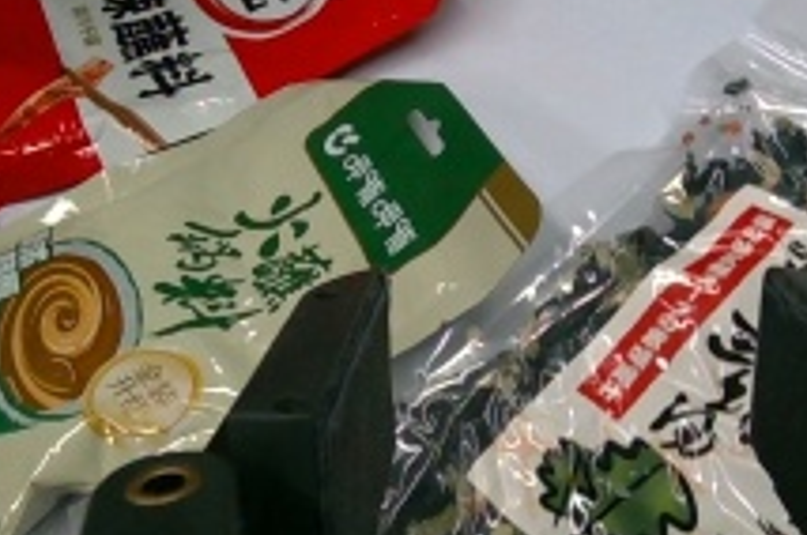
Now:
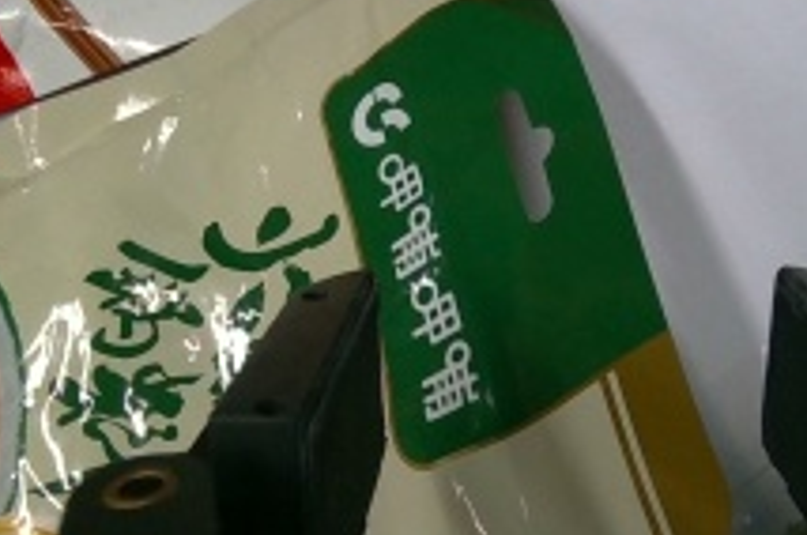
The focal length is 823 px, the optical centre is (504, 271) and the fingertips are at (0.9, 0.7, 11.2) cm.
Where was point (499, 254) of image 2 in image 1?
[417, 177]
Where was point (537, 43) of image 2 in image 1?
[426, 89]
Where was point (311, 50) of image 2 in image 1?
[293, 121]
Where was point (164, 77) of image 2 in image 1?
[197, 147]
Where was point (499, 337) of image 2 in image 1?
[424, 209]
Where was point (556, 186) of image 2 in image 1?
[445, 139]
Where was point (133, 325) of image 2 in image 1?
[200, 257]
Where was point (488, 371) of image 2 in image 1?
[420, 226]
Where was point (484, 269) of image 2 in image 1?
[410, 185]
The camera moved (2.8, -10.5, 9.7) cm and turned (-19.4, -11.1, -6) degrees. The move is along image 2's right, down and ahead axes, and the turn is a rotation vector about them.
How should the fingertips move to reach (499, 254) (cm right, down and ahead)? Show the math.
Match in image 1: (417, 177)
Lens distortion: small
Without the rotation = (417, 177) rotated by (19.4, 11.1, 6) degrees = (605, -130)
Shift in y = -130 - 254 = -384 px
Pixels from centre = -130 - 271 = -401 px
Depth = (focal length * move down - pixels from centre * move ahead) / shift = (823 * (-10.5) - (-401) * 9.7) / (-384) = (-8641.5 - (-3889.7)) / (-384) = -4751.8 / (-384) = 12.4 cm
Right of the camera = (x - centre x) * depth / focal length = (499 - 504) * 12.4 / 823 = -0.1 cm
Down from the camera = (y - centre y) * depth / focal length = (254 - 271) * 12.4 / 823 = -0.3 cm
Offset = (right, down, depth) - fingertips = (-0.1, -0.3, 12.4) - (0.9, 0.7, 11.2) = (-1.0, -1.0, 1.2) cm
Between the fingers? maybe
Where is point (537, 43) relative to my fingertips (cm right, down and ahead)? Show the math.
Match in image 1: (426, 89)
Lens distortion: small
Without the rotation = (426, 89) rotated by (19.4, 11.1, 6) degrees = (626, -242)
Shift in y = -242 - 43 = -285 px
Pixels from centre = -242 - 271 = -513 px
Depth = (focal length * move down - pixels from centre * move ahead) / shift = (823 * (-10.5) - (-513) * 9.7) / (-285) = (-8641.5 - (-4976.1)) / (-285) = -3665.4 / (-285) = 12.9 cm
Right of the camera = (x - centre x) * depth / focal length = (537 - 504) * 12.9 / 823 = 0.5 cm
Down from the camera = (y - centre y) * depth / focal length = (43 - 271) * 12.9 / 823 = -3.6 cm
Offset = (right, down, depth) - fingertips = (0.5, -3.6, 12.9) - (0.9, 0.7, 11.2) = (-0.4, -4.3, 1.7) cm
Between the fingers? no
